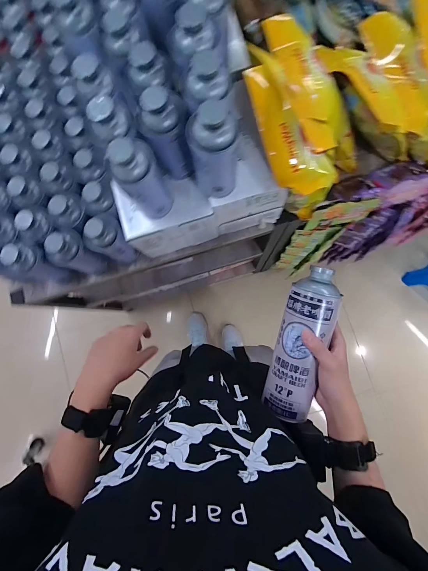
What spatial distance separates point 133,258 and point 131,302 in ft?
2.875

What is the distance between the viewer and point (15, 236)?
67.3 cm

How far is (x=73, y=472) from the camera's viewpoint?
0.374 m

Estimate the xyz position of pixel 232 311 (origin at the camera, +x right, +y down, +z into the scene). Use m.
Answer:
(0.096, 0.140, 1.514)

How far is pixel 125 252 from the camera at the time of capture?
70.8 cm

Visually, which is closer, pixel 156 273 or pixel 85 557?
pixel 85 557

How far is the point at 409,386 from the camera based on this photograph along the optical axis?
1.905 m

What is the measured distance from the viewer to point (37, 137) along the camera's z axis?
651mm

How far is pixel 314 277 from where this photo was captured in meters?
0.443

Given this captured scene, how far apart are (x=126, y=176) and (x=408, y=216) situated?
2.894 feet

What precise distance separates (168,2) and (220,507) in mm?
757

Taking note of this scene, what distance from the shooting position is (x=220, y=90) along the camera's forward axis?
0.450 m

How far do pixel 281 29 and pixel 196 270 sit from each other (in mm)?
758

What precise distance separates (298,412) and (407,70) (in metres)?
0.684

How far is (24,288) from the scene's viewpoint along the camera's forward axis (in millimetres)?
799

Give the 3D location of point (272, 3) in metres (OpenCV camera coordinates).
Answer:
(0.143, -0.688, 0.696)

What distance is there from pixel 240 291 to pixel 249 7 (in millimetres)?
1064

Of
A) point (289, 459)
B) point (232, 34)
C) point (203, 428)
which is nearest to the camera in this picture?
point (289, 459)

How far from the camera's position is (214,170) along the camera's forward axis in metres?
0.499

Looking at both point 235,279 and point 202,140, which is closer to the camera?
point 202,140

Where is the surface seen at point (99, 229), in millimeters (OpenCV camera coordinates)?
(-249, -122, 623)

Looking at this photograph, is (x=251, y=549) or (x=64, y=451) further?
(x=64, y=451)

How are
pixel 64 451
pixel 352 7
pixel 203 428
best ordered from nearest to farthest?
pixel 203 428 → pixel 64 451 → pixel 352 7
